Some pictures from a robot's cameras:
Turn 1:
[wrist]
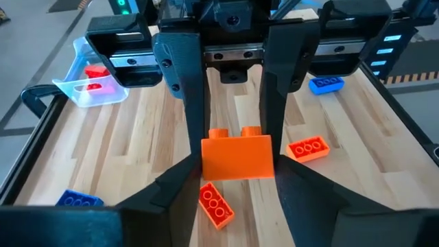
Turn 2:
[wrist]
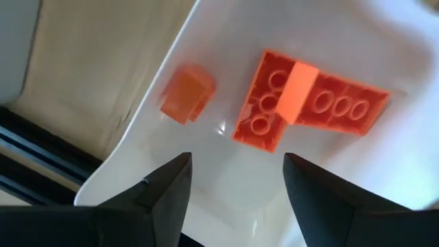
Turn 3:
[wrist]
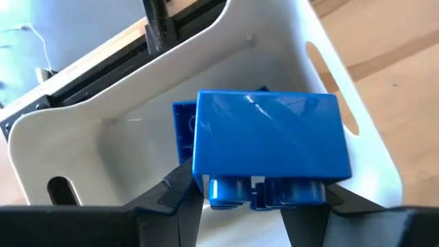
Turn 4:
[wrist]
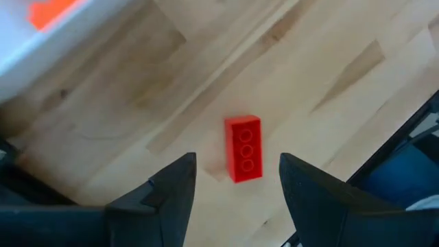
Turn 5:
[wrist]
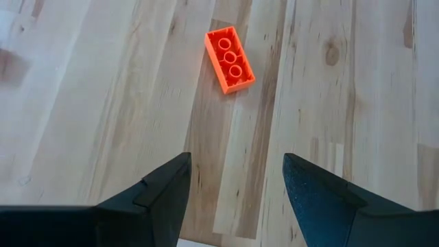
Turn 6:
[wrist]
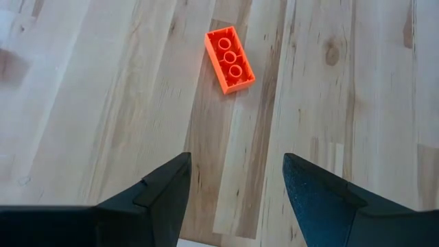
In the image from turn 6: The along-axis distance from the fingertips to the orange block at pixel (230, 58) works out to 15 centimeters.
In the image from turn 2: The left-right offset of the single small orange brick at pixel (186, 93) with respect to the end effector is 3 centimeters left.
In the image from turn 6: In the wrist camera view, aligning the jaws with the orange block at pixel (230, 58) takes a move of 0 centimeters left and 4 centimeters up.
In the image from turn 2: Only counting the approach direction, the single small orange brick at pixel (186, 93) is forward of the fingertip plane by 5 centimeters.
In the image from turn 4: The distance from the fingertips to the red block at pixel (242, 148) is 12 centimeters.
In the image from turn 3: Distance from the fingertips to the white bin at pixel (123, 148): 15 centimeters.
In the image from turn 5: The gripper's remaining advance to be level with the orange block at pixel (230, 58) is 15 centimeters.
